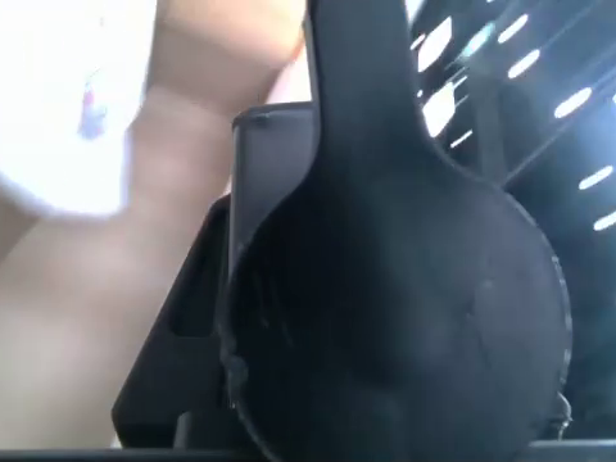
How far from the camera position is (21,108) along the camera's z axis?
0.360 metres

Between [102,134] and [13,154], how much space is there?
0.118m

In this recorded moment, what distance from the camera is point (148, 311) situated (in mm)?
500

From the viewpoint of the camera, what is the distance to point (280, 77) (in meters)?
0.745

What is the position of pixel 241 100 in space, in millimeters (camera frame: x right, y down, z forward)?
(-126, -247, 786)

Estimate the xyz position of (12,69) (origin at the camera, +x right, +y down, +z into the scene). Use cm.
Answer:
(-24.7, -13.5, 32.8)

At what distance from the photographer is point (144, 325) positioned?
488mm

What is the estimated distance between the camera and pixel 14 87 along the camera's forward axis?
341 millimetres

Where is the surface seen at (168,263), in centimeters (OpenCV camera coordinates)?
(-18.7, 4.4, 55.1)

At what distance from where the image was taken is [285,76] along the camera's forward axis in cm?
73.9

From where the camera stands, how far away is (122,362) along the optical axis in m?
0.452

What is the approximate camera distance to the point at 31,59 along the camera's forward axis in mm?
344

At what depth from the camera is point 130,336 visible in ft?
1.547
